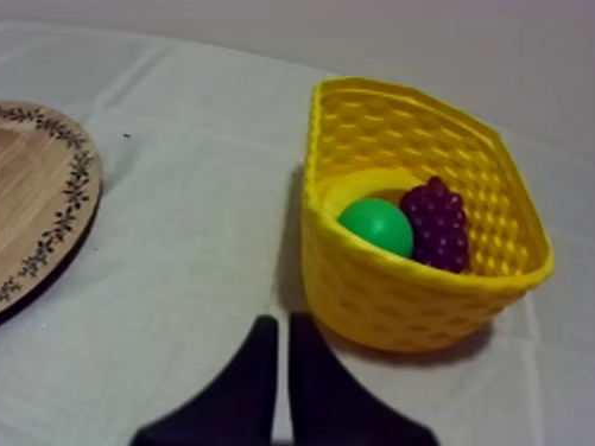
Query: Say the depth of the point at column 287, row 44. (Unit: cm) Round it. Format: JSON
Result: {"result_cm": 60}
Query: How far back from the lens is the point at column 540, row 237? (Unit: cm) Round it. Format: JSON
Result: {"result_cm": 30}
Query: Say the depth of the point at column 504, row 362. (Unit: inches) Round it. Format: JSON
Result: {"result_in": 13}
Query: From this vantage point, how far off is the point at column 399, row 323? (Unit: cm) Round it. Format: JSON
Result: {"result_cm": 28}
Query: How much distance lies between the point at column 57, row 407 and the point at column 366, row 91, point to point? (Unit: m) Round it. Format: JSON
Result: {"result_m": 0.34}
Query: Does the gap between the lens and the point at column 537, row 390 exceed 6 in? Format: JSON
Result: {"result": true}
